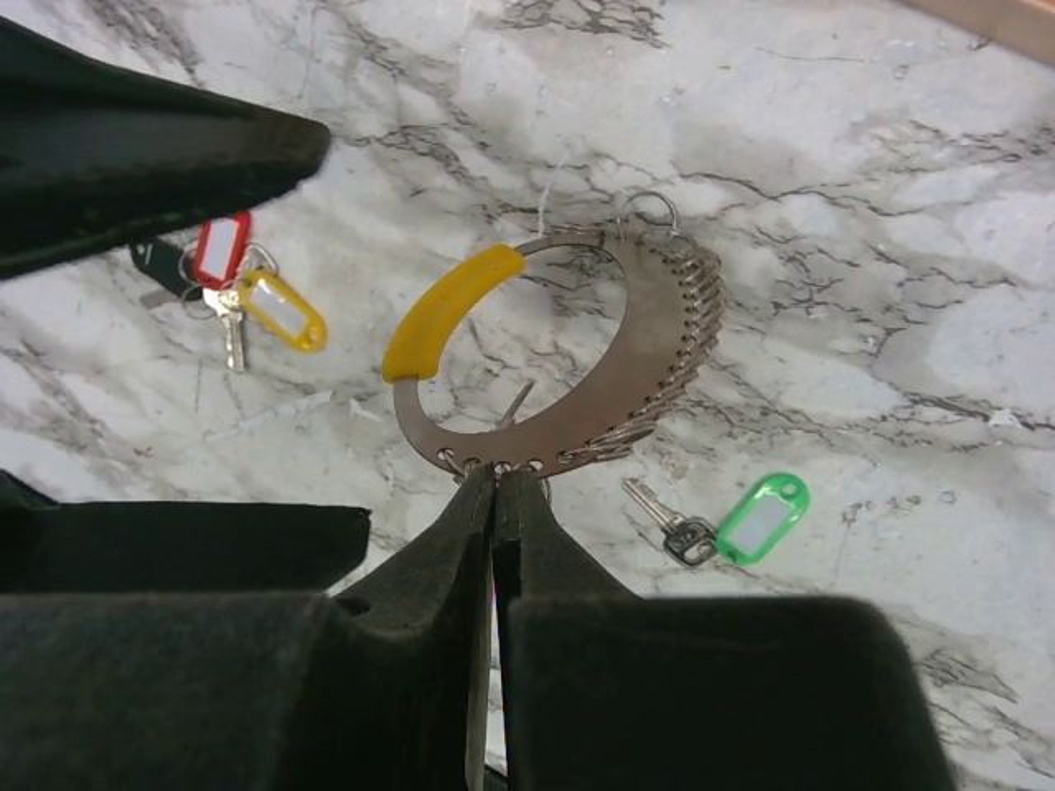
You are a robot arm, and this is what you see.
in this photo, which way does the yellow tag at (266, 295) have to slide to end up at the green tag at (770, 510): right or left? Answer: right
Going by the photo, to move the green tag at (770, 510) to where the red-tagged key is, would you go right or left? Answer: left
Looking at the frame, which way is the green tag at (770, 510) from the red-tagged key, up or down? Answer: down
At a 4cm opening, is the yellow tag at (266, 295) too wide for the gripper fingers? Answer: nope
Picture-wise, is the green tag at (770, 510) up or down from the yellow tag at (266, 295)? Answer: down
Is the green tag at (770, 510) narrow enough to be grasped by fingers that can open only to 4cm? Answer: yep
